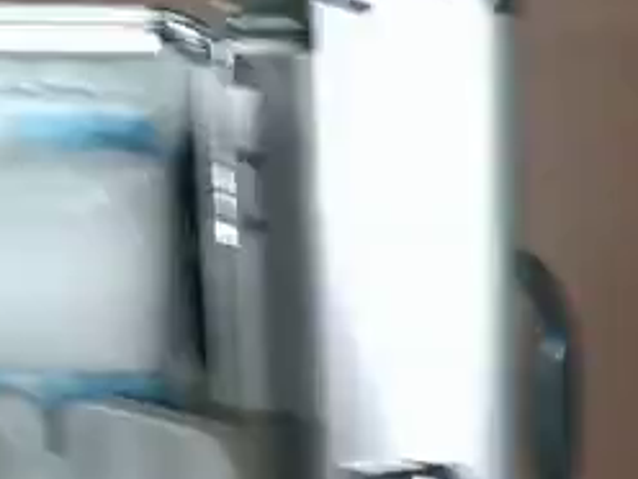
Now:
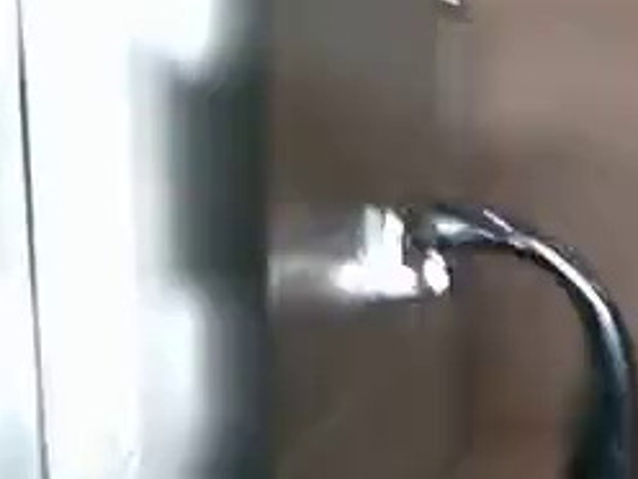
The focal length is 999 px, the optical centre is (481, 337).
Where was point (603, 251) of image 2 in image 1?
hidden
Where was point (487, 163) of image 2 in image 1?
hidden
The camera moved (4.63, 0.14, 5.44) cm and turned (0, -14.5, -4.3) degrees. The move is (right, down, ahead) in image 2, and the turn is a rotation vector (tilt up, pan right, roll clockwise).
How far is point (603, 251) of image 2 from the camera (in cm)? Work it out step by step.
In image 1: hidden, so can't triangulate
Depth ≈ 41.1 cm
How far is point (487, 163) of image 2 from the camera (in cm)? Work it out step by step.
In image 1: hidden, so can't triangulate
Depth ≈ 40.5 cm
